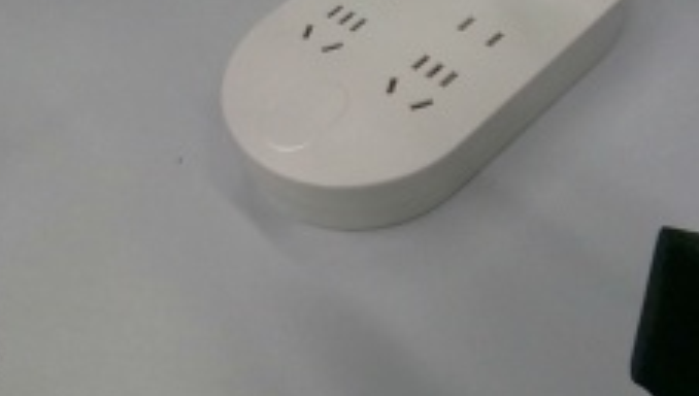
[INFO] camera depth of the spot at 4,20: 0.34 meters
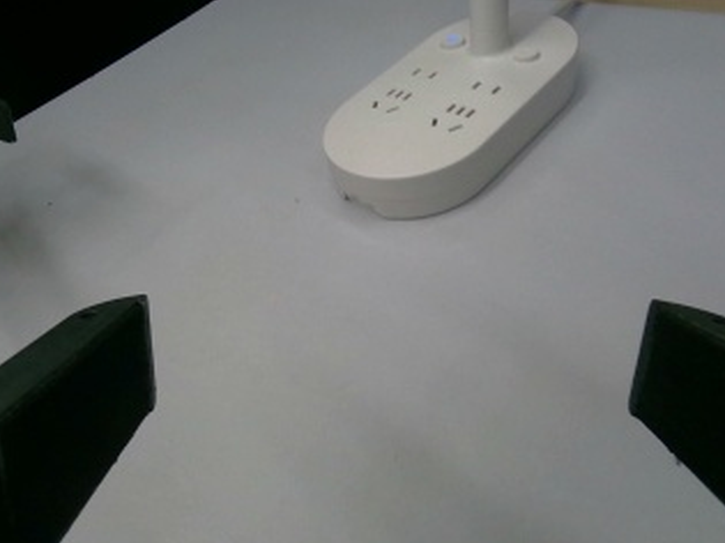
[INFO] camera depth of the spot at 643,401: 0.09 meters
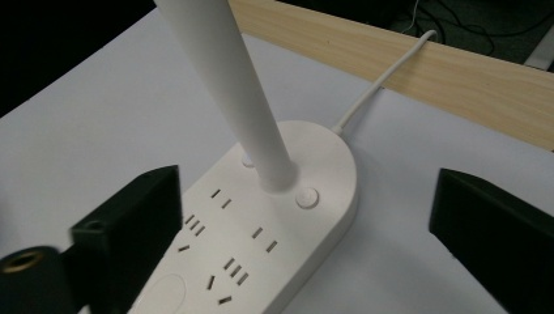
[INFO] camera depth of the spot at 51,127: 0.36 meters
